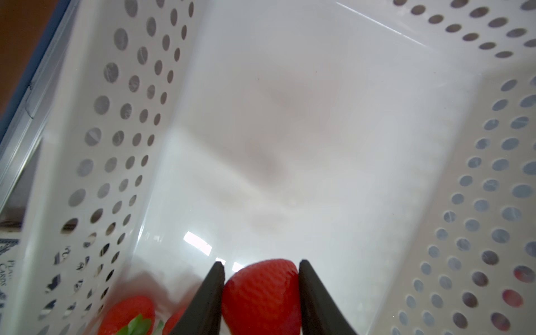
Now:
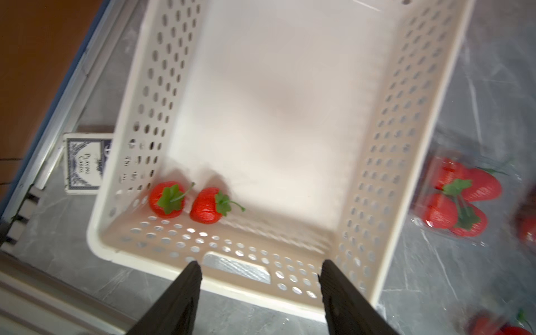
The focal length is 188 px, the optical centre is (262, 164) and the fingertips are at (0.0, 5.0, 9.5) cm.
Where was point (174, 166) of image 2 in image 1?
[141, 268]
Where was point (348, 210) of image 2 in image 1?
out of view
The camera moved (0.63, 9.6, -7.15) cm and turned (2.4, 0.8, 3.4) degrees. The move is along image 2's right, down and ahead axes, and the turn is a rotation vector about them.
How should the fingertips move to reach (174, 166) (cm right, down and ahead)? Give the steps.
Match in image 1: (141, 268)
Lens distortion: small
With the camera's turn undone = (141, 268) rotated by (-2.4, -0.8, -3.4) degrees = (141, 287)
Shift in y = 287 - 166 = 121 px
Pixels from centre = 287 - 164 = 123 px
Depth = (focal length × move down - pixels from centre × move ahead) / shift = (188 × 9.6 - 123 × (-7.15)) / 121 = (1804.8 - (-879.45)) / 121 = 2684.25 / 121 = 22.2 cm
Right of the camera = (x - centre x) × depth / focal length = (174 - 262) × 22.2 / 188 = -10.4 cm
Down from the camera = (y - centre y) × depth / focal length = (166 - 164) × 22.2 / 188 = 0.2 cm
From the fingertips = (right, down, depth) - fingertips = (-10.4, 0.2, 22.2) - (0.0, 5.0, 9.5) = (-10.4, -4.8, 12.7) cm
Would the fingertips close on that exact spot? no
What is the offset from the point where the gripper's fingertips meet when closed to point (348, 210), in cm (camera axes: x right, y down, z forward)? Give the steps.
Match in image 1: out of view, so can't triangulate
Depth by eye ≈ 23.7 cm
Right of the camera ≈ 10.9 cm
Down from the camera ≈ 5.4 cm
From the fingertips = (right, down, depth) - fingertips = (10.9, 5.4, 23.7) - (0.0, 5.0, 9.5) = (10.9, 0.4, 14.2) cm
Would the fingertips close on that exact spot? no
